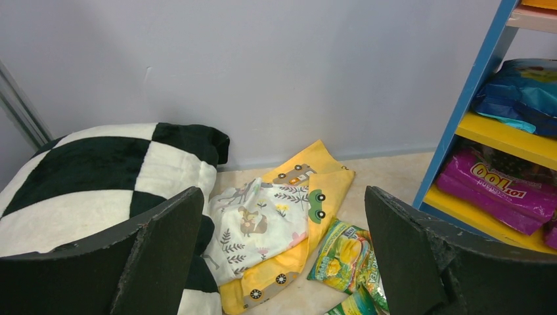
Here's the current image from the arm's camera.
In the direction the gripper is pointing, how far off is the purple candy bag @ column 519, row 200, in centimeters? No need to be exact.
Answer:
11 cm.
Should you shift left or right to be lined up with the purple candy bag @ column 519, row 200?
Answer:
Right.
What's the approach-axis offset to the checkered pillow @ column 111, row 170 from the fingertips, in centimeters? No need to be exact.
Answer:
17 cm.
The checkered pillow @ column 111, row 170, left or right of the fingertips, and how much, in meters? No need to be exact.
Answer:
0.25 m left.
